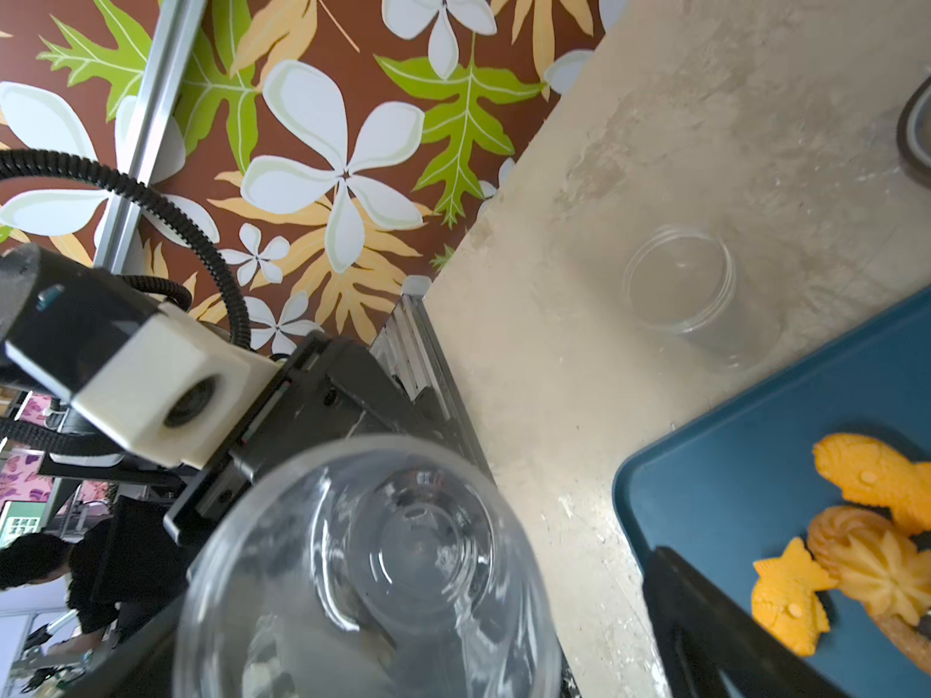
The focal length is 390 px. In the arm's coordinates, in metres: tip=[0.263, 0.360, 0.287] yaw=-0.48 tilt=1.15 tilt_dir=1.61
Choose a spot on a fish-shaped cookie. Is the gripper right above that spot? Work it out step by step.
Fish-shaped cookie: pixel (786, 609)
Spot straight below the gripper: (753, 564)
Offset right in the picture ≈ 0.012 m
Offset up in the picture ≈ -0.022 m
Picture right, in the arm's axes = (cos(yaw), sin(yaw)) = (cos(-0.48), sin(-0.48)) = (0.887, -0.462)
Picture up, in the arm's axes = (-sin(yaw), cos(yaw)) = (0.462, 0.887)
Move = offset right × picture right + offset up × picture up = 0.012 × (0.887, -0.462) + (-0.022) × (0.462, 0.887) = (0.000, -0.025) m
New position = tip + move = (0.263, 0.360) + (0.000, -0.025) = (0.263, 0.335) m
Distance to move = √(0.000² + (-0.025)²) = 0.025 m
Lined up (within 0.02 m)? 0.025 ≥ 0.02, so no
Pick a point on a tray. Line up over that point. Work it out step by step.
Tray: pixel (721, 490)
Spot straight below the gripper: (753, 564)
Offset right in the picture ≈ -0.010 m
Offset up in the picture ≈ 0.045 m
Picture right, in the arm's axes = (cos(yaw), sin(yaw)) = (cos(-0.48), sin(-0.48)) = (0.887, -0.462)
Picture up, in the arm's axes = (-sin(yaw), cos(yaw)) = (0.462, 0.887)
Move = offset right × picture right + offset up × picture up = -0.010 × (0.887, -0.462) + 0.045 × (0.462, 0.887) = (0.012, 0.045) m
New position = tip + move = (0.263, 0.360) + (0.012, 0.045) = (0.275, 0.405) m
Distance to move = √(0.012² + 0.045²) = 0.047 m
Already lined up (within 0.02 m)? 0.047 ≥ 0.02, so no
